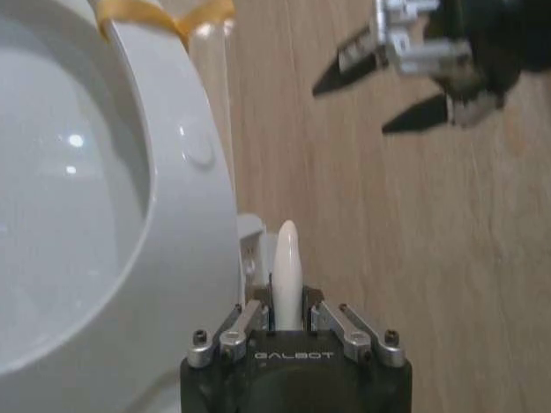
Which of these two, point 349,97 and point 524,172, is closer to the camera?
point 524,172

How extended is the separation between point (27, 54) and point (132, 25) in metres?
0.100

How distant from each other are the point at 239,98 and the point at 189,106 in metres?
0.553

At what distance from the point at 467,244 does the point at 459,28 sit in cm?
30.2

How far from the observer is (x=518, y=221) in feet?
1.208

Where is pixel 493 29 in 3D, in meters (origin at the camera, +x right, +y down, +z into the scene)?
(0.137, -0.083, 0.179)

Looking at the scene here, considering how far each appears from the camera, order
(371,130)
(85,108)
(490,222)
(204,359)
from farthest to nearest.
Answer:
(371,130)
(490,222)
(85,108)
(204,359)

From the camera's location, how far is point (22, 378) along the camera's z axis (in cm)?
17.4

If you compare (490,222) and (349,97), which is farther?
(349,97)

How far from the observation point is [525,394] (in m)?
0.359

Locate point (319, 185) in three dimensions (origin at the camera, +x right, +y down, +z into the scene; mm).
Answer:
(93, -33, 606)

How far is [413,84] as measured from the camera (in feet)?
1.568

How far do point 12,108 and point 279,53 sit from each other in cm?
55.8

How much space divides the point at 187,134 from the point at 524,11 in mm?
261

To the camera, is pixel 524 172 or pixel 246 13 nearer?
pixel 524 172

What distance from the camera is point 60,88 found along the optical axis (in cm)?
28.8

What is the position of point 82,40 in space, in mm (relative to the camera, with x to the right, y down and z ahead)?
(-203, -131, 301)

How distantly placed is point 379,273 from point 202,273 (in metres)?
0.358

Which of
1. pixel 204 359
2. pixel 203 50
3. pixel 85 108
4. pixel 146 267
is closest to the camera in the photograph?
pixel 204 359

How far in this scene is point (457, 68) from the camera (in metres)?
0.199

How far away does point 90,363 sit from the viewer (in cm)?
20.0

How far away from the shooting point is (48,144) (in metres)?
0.270

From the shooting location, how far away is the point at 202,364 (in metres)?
0.121
